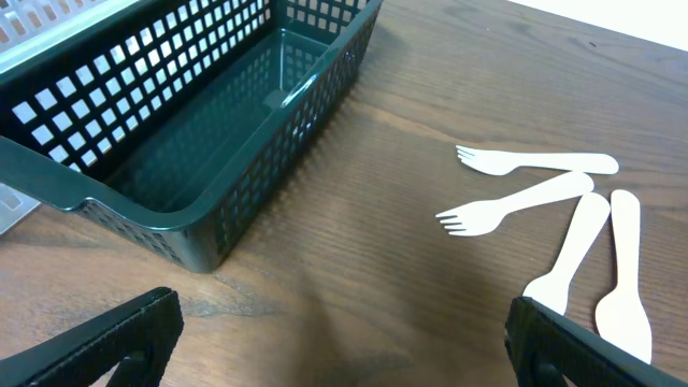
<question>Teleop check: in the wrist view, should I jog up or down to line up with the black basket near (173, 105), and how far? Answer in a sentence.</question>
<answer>The gripper's vertical error to the black basket, expressed in its own frame, is 1.9 centimeters up.</answer>
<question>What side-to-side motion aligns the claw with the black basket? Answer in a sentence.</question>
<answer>Taken left-right from the claw, the black basket is located 13.4 centimeters left.</answer>
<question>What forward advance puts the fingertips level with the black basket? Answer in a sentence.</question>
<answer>Moving straight along its axis, the tool tip reaches the level of the black basket after 20.5 centimeters.</answer>
